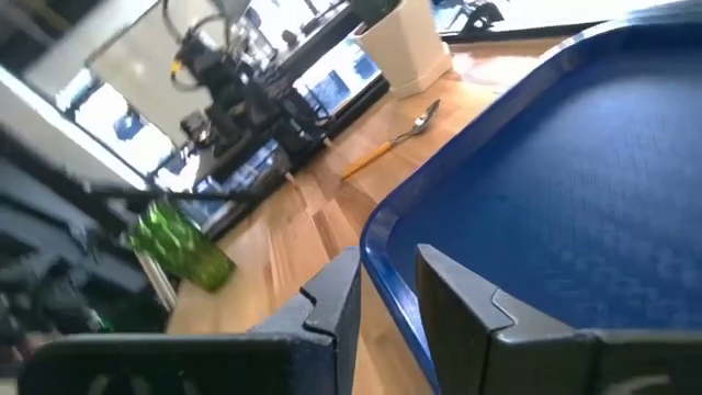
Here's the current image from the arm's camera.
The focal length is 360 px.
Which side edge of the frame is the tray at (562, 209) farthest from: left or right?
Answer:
left
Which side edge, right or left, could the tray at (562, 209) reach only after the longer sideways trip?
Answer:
left
